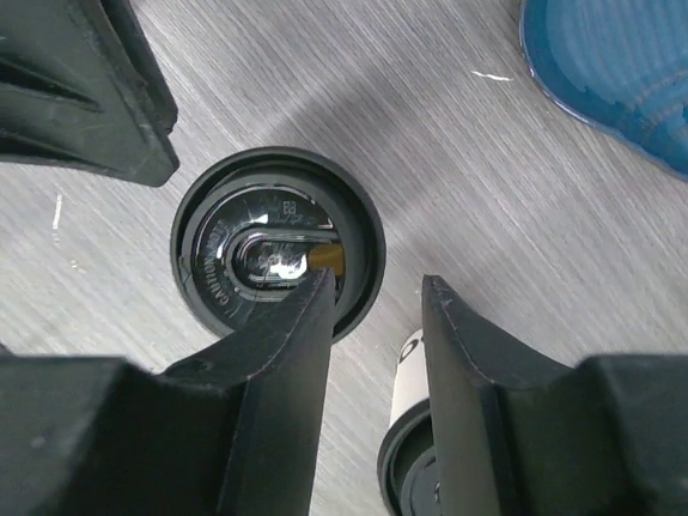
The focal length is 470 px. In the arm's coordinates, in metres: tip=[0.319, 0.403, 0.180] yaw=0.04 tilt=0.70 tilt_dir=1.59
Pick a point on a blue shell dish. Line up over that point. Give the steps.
Blue shell dish: pixel (644, 31)
Where the gripper would land: (376, 254)
Offset right in the image ≈ 0.158 m
Offset up in the image ≈ 0.111 m
Image right, in the arm's axes = (cos(yaw), sin(yaw)) = (cos(0.04), sin(0.04)) = (0.999, 0.040)
Image up, in the arm's axes = (-sin(yaw), cos(yaw)) = (-0.040, 0.999)
Move = offset right · image right + offset up · image up = 0.158 · (0.999, 0.040) + 0.111 · (-0.040, 0.999) = (0.153, 0.117) m
Goal = tip + move = (0.319, 0.403) + (0.153, 0.117) = (0.472, 0.520) m
Distance to move = √(0.153² + 0.117²) = 0.193 m
Lined up already (within 0.02 m)? 0.193 ≥ 0.02, so no
